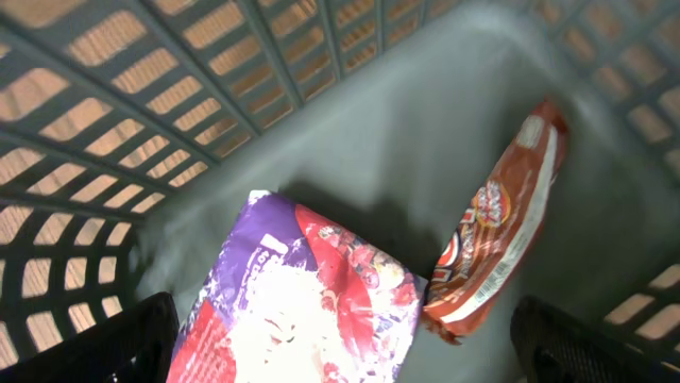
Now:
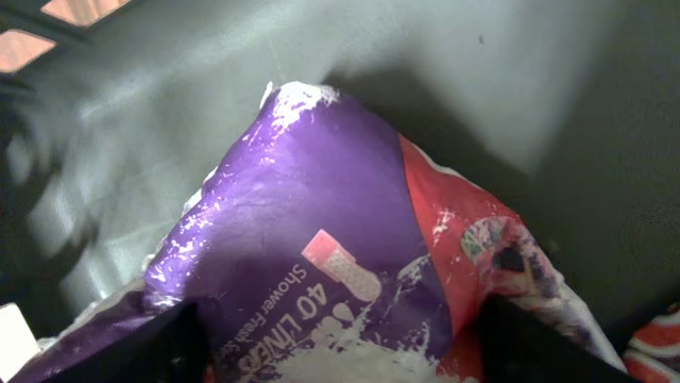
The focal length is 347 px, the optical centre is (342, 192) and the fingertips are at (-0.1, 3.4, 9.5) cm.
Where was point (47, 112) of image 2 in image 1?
[148, 232]
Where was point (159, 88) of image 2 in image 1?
[205, 210]
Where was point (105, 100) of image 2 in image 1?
[178, 221]
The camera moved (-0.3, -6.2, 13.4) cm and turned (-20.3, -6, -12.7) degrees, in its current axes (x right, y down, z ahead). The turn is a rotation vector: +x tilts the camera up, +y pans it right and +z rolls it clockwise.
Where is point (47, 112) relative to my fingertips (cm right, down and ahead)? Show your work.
Same point in image 1: (148, 232)
Lens distortion: small
Corrected for the turn = (148, 232) rotated by (20.3, 6, 12.7) degrees = (196, 69)
Parallax in x = 196 - 47 = 149 px
Pixels from centre = 196 - 342 = -146 px
Depth = (focal length * move right - pixels from centre * move ahead) / parallax = (347 * (-0.3) - (-146) * 13.4) / 149 = (-104.1 - (-1956.4)) / 149 = 1852.3 / 149 = 12.4 cm
Right of the camera ~ -10.7 cm
Down from the camera ~ -2.9 cm
Offset = (right, down, depth) - fingertips = (-10.7, -2.9, 12.4) - (-0.1, 3.4, 9.5) = (-10.6, -6.3, 2.9) cm
If I closed now, would that point be between the fingertips? no
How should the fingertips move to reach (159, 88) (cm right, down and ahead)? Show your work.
Same point in image 1: (205, 210)
Lens distortion: small
Corrected for the turn = (205, 210) rotated by (20.3, 6, 12.7) degrees = (252, 58)
Parallax in x = 252 - 159 = 93 px
Pixels from centre = 252 - 342 = -90 px
Depth = (focal length * move right - pixels from centre * move ahead) / parallax = (347 * (-0.3) - (-90) * 13.4) / 93 = (-104.1 - (-1206)) / 93 = 1101.9 / 93 = 11.8 cm
Right of the camera = (x - centre x) * depth / focal length = (159 - 342) * 11.8 / 347 = -6.2 cm
Down from the camera = (y - centre y) * depth / focal length = (88 - 192) * 11.8 / 347 = -3.5 cm
Offset = (right, down, depth) - fingertips = (-6.2, -3.5, 11.8) - (-0.1, 3.4, 9.5) = (-6.1, -6.9, 2.3) cm
If I closed now, would that point be between the fingertips? no
